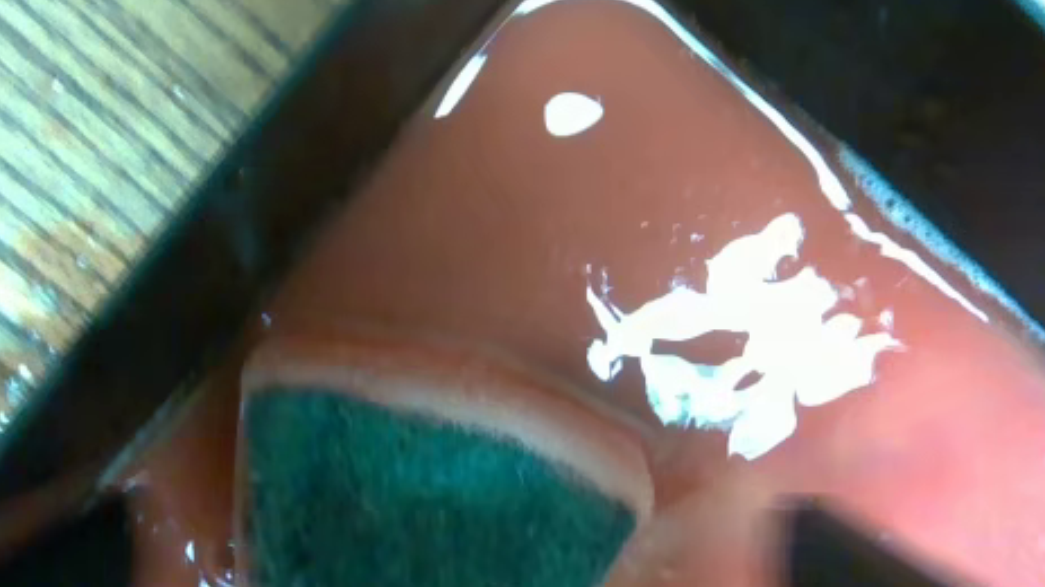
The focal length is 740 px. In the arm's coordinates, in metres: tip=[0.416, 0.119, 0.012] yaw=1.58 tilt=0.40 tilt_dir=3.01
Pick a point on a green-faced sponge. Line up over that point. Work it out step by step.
Green-faced sponge: pixel (418, 524)
Going straight down, the gripper lands at: (455, 526)
Error right in the image ≈ -0.005 m
Error up in the image ≈ 0.000 m
Image right, in the arm's axes = (cos(yaw), sin(yaw)) = (cos(1.58), sin(1.58)) = (-0.009, 1.000)
Image up, in the arm's axes = (-sin(yaw), cos(yaw)) = (-1.000, -0.009)
Move = error right × image right + error up × image up = -0.005 × (-0.009, 1.000) + 0.000 × (-1.000, -0.009) = (0.000, -0.005) m
Target = tip + move = (0.416, 0.119) + (0.000, -0.005) = (0.416, 0.114) m
Length of the move = √(0.000² + (-0.005)²) = 0.005 m
Lined up to begin with (within 0.02 m)? 0.005 < 0.02, so yes
